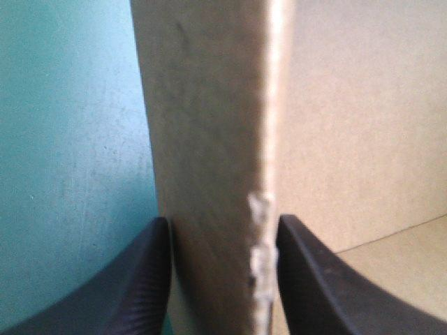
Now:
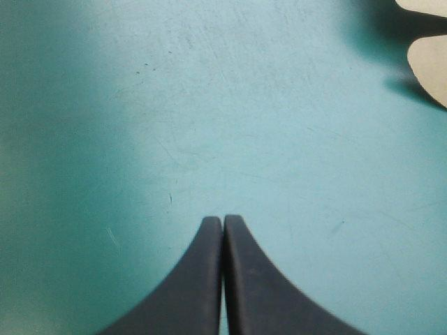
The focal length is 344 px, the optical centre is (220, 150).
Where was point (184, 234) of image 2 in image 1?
out of view
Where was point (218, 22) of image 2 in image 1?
[112, 174]
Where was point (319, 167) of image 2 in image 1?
out of view
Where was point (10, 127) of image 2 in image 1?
out of view
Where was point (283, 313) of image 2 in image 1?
on the gripper
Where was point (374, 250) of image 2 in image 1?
out of view
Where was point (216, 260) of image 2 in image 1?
on the gripper
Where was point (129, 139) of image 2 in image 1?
out of view
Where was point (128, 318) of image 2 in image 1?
on the gripper
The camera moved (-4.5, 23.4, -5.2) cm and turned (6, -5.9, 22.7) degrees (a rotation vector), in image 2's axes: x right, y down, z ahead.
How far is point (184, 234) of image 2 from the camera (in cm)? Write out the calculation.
Match in image 1: out of view, so can't triangulate
Estimated depth ≈ 27.9 cm
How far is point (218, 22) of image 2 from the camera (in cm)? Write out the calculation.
Match in image 1: (112, 174)
Lens distortion: small
Without the rotation = (112, 174) rotated by (-6, 5.9, -22.7) degrees = (172, 242)
Disparity in y = 242 - 22 = 220 px
Pixels from centre = 242 - 150 = 92 px
Depth = (focal length × move down - pixels from centre × move ahead) / disparity = (344 × 23.4 - 92 × (-5.2)) / 220 = (8049.6 - (-478.4)) / 220 = 8528 / 220 = 38.8 cm
